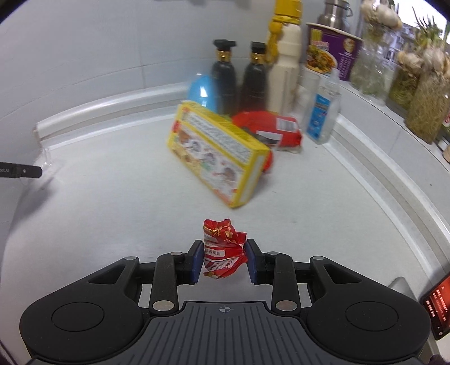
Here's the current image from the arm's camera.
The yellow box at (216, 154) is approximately 8.0 cm in width.
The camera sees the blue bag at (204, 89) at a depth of 30.7 cm.
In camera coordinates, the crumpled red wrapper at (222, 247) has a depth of 12.5 cm.
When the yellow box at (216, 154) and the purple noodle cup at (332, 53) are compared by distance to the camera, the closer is the yellow box.
